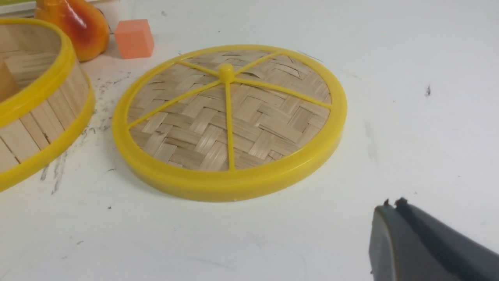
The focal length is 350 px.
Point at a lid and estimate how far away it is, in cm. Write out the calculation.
Pixel: (229, 120)
Edge pixels: (113, 130), (345, 115)
Size in the image = sqrt((345 - 113)^2 + (130 - 115)^2) = 232 px
Actual size ≈ 21.0 cm
Distance from the camera = focal length * actual size / size in the image = 350 * 21.0 / 232 = 31.7 cm
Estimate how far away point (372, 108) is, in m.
0.346
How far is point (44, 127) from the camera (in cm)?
31.5
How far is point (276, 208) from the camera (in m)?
0.271
